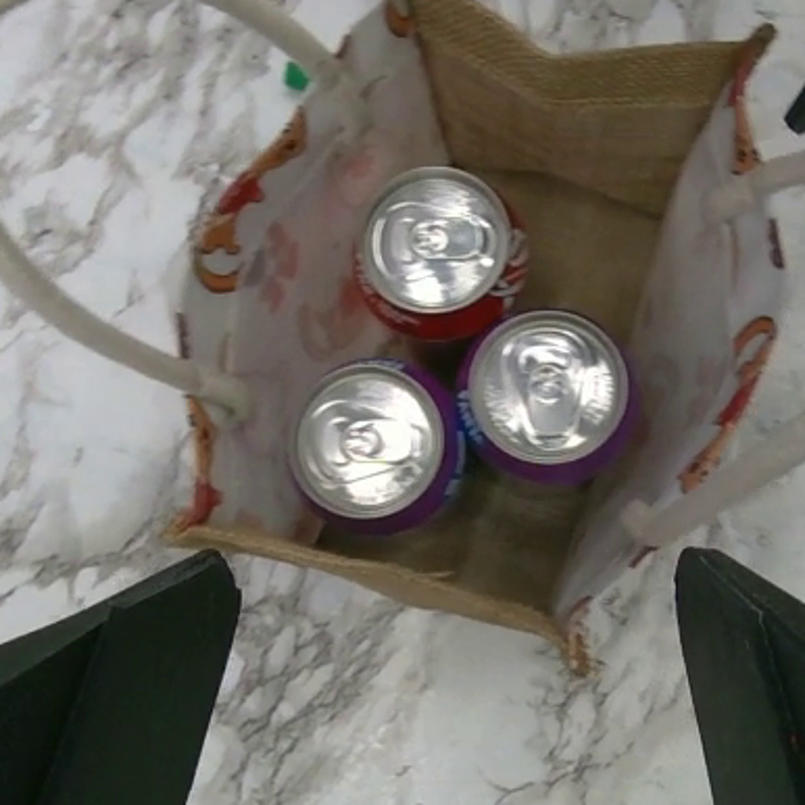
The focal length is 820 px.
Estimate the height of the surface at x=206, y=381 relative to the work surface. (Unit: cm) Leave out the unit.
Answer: 14.5
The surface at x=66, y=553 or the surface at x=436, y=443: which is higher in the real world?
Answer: surface at x=436, y=443
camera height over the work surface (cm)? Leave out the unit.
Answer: 39.5
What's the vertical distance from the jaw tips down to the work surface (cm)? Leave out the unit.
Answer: 24.5
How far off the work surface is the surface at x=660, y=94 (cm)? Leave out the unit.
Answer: 13.3
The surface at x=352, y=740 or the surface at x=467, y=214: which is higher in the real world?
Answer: surface at x=467, y=214
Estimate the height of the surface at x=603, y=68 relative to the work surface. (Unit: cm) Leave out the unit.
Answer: 14.6
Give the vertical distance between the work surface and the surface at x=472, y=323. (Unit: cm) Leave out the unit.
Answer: 10.6
